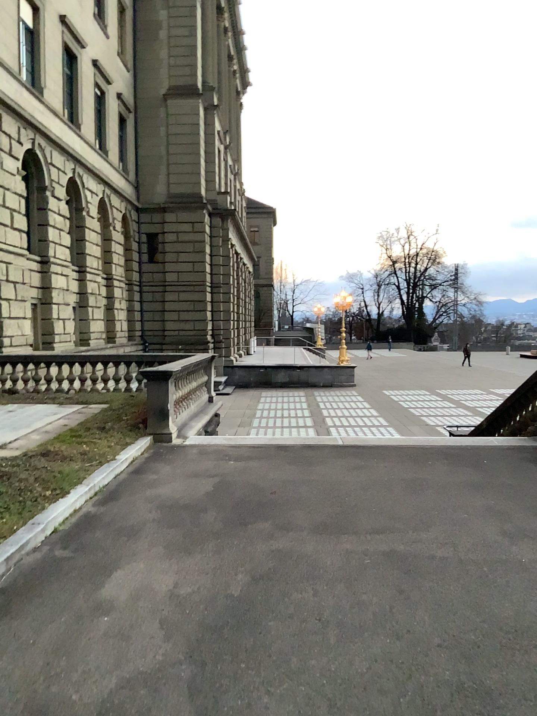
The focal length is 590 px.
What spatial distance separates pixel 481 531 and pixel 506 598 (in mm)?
1161

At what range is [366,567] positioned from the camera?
406cm

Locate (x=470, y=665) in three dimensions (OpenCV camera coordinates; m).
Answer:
(0.99, 1.54, 2.89)

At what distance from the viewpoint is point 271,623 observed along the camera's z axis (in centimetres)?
328

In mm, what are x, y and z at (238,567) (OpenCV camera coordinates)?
(-202, 1483, 4047)

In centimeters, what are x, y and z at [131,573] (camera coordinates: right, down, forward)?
(-90, 149, 395)

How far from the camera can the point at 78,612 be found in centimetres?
340

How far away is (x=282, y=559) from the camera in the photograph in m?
4.20

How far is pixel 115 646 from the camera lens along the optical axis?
3029 mm

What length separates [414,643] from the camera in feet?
10.1

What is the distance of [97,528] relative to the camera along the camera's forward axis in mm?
4793

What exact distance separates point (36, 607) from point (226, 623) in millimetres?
1144

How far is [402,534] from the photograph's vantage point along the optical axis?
4.70m

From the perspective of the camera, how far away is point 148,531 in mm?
4734
